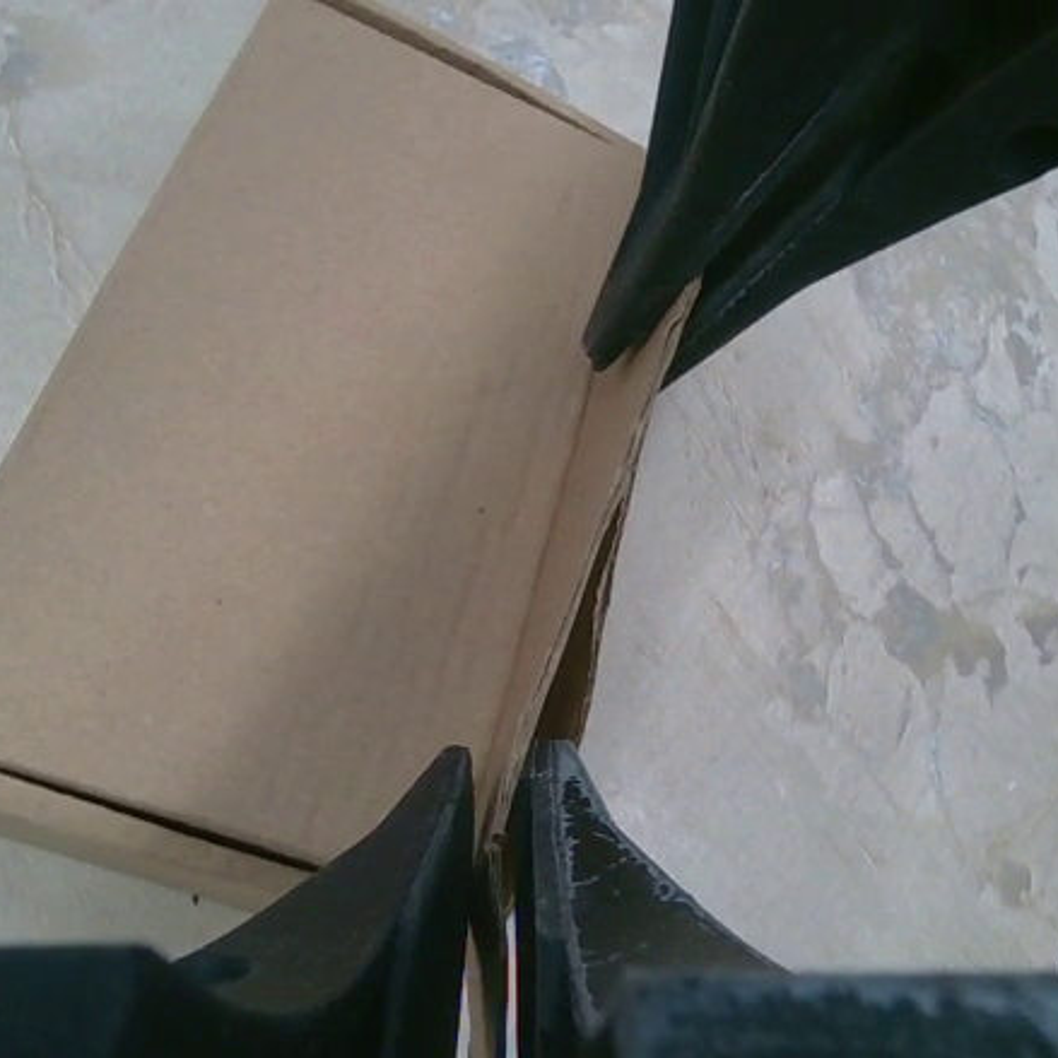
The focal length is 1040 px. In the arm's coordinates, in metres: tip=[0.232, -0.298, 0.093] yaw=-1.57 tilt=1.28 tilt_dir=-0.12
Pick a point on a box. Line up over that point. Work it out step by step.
Box: pixel (275, 565)
Where the gripper would land: (379, 846)
Offset right in the image ≈ -0.034 m
Offset up in the image ≈ 0.035 m
Image right, in the arm's axes = (cos(yaw), sin(yaw)) = (cos(-1.57), sin(-1.57)) = (0.001, -1.000)
Image up, in the arm's axes = (-sin(yaw), cos(yaw)) = (1.000, 0.001)
Move = offset right × image right + offset up × image up = -0.034 × (0.001, -1.000) + 0.035 × (1.000, 0.001) = (0.035, 0.034) m
Goal = tip + move = (0.232, -0.298) + (0.035, 0.034) = (0.267, -0.264) m
Distance to move = √(0.035² + 0.034²) = 0.049 m
Lined up to begin with (within 0.02 m)? 0.049 ≥ 0.02, so no
